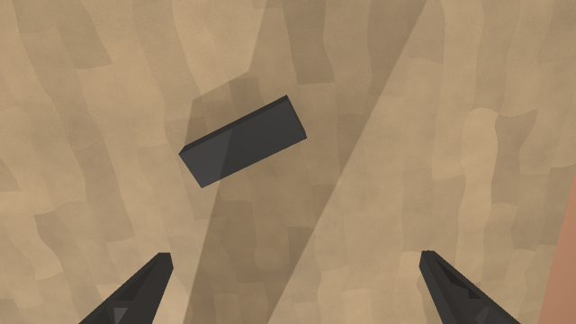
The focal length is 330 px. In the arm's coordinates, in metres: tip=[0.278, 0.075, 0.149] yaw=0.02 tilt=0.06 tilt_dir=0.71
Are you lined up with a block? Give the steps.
Block: at (243, 142)
Where the gripper would land: (286, 152)
Error right in the picture ≈ -0.027 m
Error up in the picture ≈ 0.015 m
Picture right, in the arm's axes = (cos(yaw), sin(yaw)) = (cos(0.02), sin(0.02)) = (1.000, 0.020)
Picture up, in the arm's axes = (-sin(yaw), cos(yaw)) = (-0.020, 1.000)
Move = error right × picture right + error up × picture up = -0.027 × (1.000, 0.020) + 0.015 × (-0.020, 1.000) = (-0.027, 0.014) m
New position = tip + move = (0.278, 0.075) + (-0.027, 0.014) = (0.251, 0.089) m
Length of the move = √((-0.027)² + 0.014²) = 0.030 m
Lined up (within 0.02 m)? 0.030 ≥ 0.02, so no
